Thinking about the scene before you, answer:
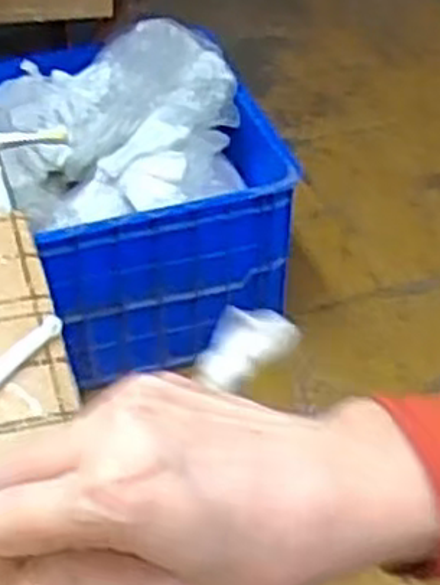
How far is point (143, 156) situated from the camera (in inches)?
52.35

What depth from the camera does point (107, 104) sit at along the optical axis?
4.592 ft

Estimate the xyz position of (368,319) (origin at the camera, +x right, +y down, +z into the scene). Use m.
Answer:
(0.235, 0.042, 1.570)

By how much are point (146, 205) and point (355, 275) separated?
1.610 ft

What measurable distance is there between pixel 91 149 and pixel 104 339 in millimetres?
267

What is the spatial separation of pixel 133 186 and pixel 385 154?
785 mm

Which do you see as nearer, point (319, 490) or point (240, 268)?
point (319, 490)

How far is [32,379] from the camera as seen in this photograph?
1.394 ft

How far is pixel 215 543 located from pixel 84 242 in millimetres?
1007

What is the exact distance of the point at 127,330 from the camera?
140.1 cm

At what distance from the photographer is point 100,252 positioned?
1277mm

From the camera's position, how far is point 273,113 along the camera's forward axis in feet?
6.842

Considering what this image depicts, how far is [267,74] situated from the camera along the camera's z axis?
2.156m

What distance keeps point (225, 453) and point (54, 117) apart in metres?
1.150

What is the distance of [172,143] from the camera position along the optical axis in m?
1.359

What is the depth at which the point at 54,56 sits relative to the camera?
1489 millimetres

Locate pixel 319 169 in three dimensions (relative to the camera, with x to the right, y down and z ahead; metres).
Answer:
(0.188, -0.234, 1.872)

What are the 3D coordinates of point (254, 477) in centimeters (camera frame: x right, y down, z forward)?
(1.0, 5.1, 27.5)

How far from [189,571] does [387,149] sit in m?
1.751

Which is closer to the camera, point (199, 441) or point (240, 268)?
point (199, 441)
